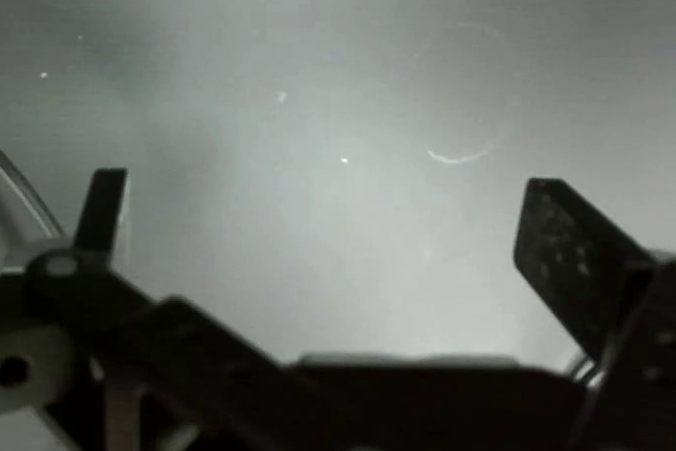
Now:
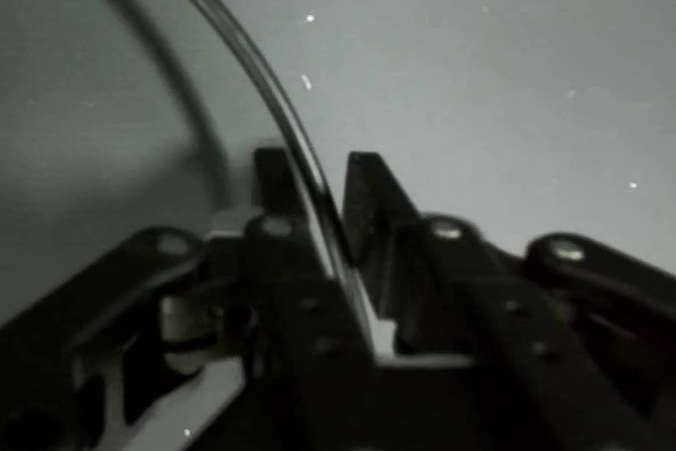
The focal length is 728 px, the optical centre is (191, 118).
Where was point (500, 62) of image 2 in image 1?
[220, 83]
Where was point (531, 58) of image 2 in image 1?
[246, 75]
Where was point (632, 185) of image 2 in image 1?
[344, 160]
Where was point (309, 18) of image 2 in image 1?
[47, 76]
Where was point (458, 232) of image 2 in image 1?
on the gripper
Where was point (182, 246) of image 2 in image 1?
on the gripper
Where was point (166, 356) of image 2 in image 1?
on the gripper
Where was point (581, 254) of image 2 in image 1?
on the gripper
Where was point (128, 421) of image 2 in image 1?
on the gripper
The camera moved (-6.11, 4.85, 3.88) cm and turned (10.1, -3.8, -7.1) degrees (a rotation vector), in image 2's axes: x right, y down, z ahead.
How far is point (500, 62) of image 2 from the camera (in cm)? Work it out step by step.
In image 1: (220, 83)
Lens distortion: small
Corrected for the turn = (220, 83) rotated by (-10.1, 3.8, 7.1) degrees = (265, 219)
Shift in x = 265 - 500 = -235 px
Pixels from centre = 265 - 191 = 74 px
Depth = (focal length * move right - pixels from centre * move ahead) / shift = (728 * (-6.11) - 74 * 3.88) / (-235) = (-4448.08 - 287.12) / (-235) = -4735.2 / (-235) = 20.1 cm
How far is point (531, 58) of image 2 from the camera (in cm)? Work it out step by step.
In image 1: (246, 75)
Lens distortion: small
Corrected for the turn = (246, 75) rotated by (-10.1, 3.8, 7.1) degrees = (292, 214)
Shift in x = 292 - 531 = -239 px
Pixels from centre = 292 - 191 = 101 px
Depth = (focal length * move right - pixels from centre * move ahead) / shift = (728 * (-6.11) - 101 * 3.88) / (-239) = (-4448.08 - 391.88) / (-239) = -4839.96 / (-239) = 20.3 cm
